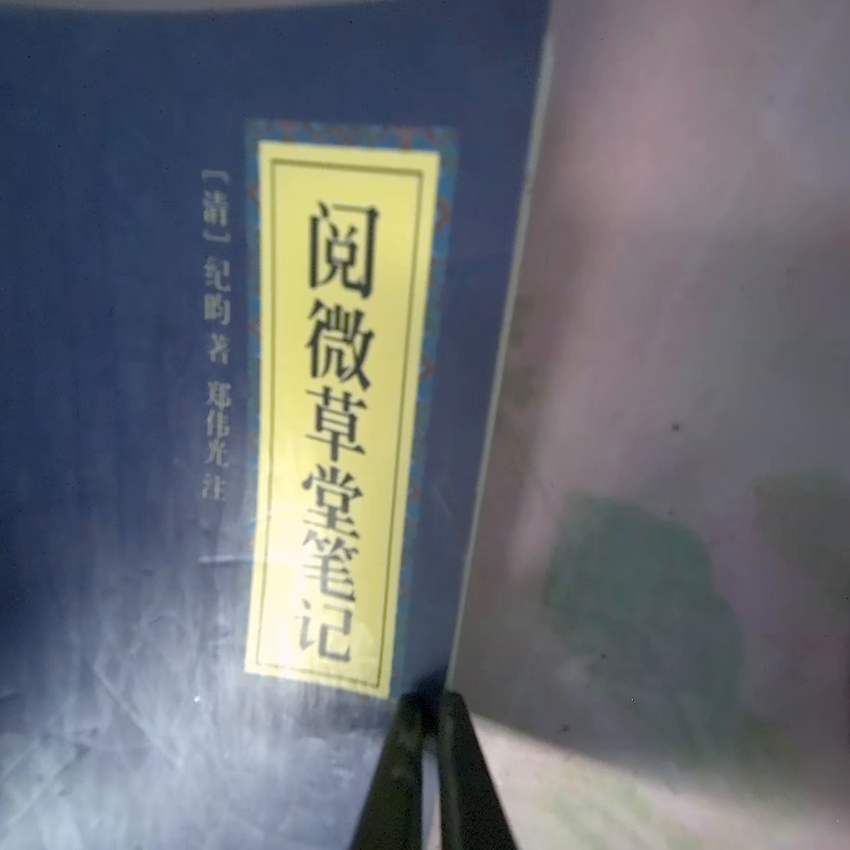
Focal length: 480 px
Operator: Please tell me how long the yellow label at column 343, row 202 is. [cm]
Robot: 9.0 cm.
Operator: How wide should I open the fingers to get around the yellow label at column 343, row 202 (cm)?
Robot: 2.6 cm.
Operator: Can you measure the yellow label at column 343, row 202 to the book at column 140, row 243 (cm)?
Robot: 3.6 cm.
